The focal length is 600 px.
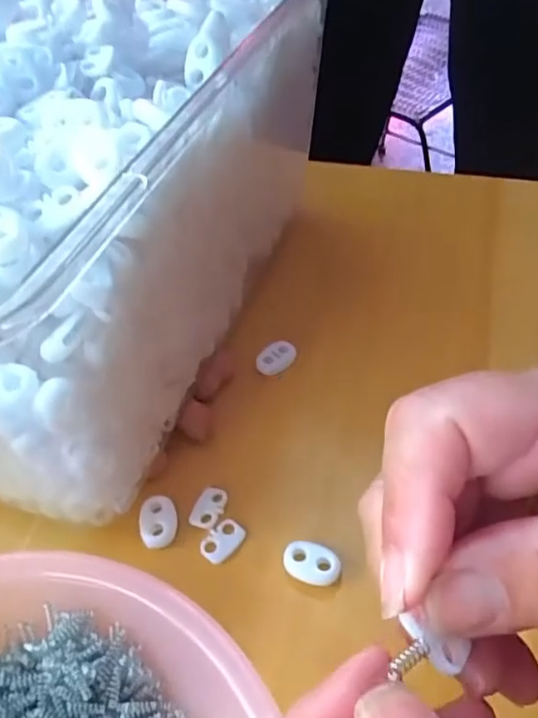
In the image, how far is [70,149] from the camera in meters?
0.188

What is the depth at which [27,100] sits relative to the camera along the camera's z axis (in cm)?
21.6

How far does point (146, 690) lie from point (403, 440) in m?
0.132

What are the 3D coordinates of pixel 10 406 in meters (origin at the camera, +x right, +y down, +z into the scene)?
(-0.074, 0.014, 0.172)

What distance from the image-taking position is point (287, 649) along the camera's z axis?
0.214 metres

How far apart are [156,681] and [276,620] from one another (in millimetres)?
47

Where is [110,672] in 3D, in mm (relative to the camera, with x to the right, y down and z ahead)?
(-52, 102, 197)

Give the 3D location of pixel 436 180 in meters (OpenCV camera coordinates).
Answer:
(0.114, -0.122, 0.409)

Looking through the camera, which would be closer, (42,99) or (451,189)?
(42,99)

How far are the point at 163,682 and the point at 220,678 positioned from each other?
0.088ft

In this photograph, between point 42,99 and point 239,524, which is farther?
point 239,524

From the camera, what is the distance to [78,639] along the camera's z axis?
20.0cm

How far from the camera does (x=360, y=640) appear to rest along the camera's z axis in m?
0.212

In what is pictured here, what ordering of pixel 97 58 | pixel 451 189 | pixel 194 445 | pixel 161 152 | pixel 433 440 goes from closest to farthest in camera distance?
pixel 433 440 < pixel 161 152 < pixel 97 58 < pixel 194 445 < pixel 451 189

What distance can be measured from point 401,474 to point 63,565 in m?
0.135

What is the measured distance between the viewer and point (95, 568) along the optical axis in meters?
0.205

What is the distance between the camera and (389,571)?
0.414ft

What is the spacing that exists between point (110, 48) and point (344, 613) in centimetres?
23.3

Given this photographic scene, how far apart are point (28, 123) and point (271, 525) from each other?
17.8cm

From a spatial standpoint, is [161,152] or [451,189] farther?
[451,189]

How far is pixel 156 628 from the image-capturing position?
19.6cm

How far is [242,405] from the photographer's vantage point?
0.965ft

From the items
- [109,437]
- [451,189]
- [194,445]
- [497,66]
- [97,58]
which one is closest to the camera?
[109,437]
